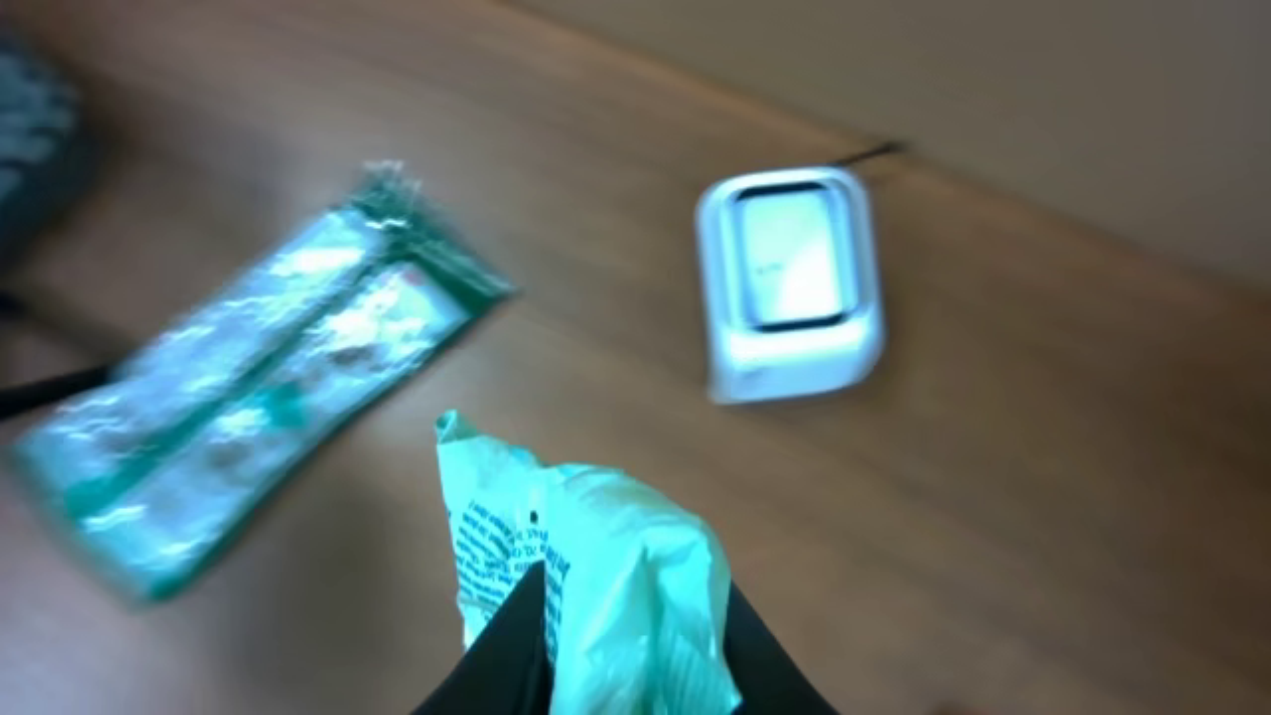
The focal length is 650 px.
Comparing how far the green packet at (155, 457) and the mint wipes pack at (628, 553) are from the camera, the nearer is the mint wipes pack.
